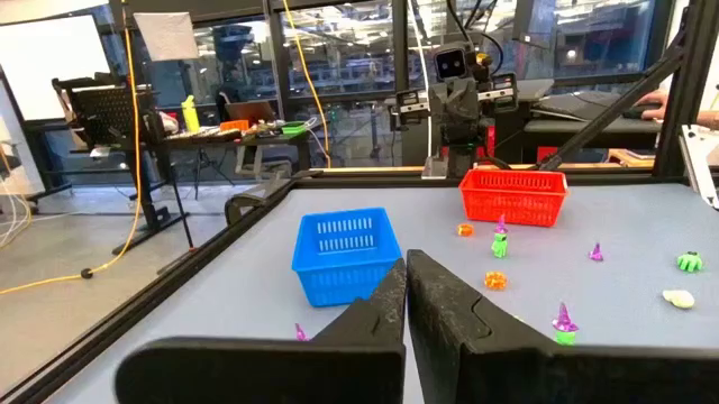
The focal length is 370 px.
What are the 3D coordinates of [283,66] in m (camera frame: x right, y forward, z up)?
(-0.677, 3.106, 1.192)

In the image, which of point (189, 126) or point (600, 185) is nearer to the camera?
point (600, 185)

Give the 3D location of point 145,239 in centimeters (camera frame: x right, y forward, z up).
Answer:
(-160.9, 267.5, -25.1)

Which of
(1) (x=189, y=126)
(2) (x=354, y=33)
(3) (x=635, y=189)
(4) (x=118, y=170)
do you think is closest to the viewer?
(3) (x=635, y=189)

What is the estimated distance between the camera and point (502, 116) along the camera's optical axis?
953mm

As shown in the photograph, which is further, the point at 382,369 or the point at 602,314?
the point at 602,314

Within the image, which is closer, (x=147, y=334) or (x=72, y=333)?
(x=147, y=334)

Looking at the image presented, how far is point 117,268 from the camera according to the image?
7.537ft

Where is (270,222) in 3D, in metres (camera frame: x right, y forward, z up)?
(-0.160, 0.628, -0.029)

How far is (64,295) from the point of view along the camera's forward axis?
6.694 feet

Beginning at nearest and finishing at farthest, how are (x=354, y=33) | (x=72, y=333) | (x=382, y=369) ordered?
(x=382, y=369), (x=72, y=333), (x=354, y=33)

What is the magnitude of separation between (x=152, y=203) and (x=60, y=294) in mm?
891

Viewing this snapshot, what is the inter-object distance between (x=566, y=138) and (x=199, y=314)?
0.886 m

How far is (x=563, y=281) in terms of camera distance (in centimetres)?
39.4

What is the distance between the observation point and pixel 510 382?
0.044 m

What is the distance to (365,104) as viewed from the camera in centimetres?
319.2

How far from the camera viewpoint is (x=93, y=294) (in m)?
2.026

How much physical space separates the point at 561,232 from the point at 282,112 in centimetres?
298.2

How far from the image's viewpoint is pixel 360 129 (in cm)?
326.3

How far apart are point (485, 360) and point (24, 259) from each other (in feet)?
11.462

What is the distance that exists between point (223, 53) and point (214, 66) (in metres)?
0.148

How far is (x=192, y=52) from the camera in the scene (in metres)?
2.518

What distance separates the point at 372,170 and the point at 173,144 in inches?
64.63
